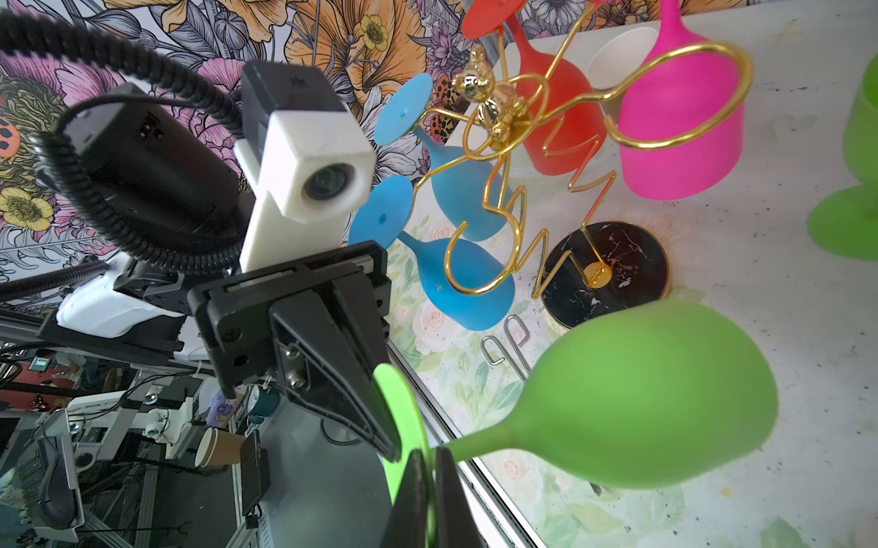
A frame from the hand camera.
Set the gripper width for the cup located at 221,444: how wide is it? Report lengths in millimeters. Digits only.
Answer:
105
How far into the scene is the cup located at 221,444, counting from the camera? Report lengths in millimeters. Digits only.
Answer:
798
